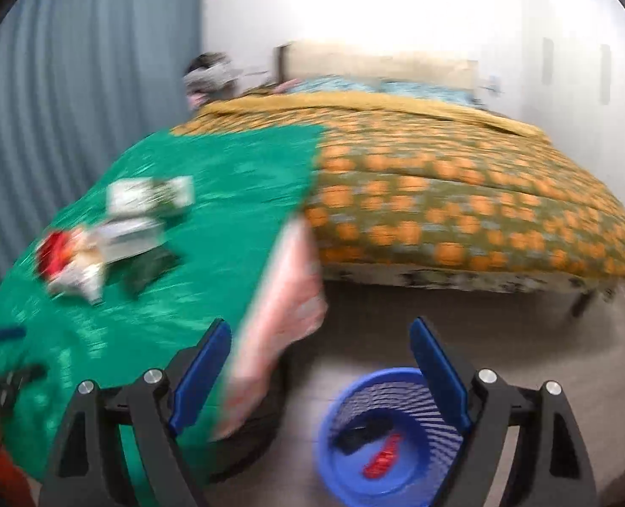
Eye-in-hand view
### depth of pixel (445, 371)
Roughly 75 millimeters from the viewpoint.

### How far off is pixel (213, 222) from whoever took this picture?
About 337 millimeters from the camera.

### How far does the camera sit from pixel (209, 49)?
It's roughly 1892 millimeters from the lens.

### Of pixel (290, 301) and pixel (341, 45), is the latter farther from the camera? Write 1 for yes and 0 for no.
1

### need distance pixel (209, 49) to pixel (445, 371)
~2999 millimeters

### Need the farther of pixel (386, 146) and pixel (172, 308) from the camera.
Pixel (386, 146) is more distant.

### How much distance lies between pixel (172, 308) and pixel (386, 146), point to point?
About 532 millimeters, straight-line.

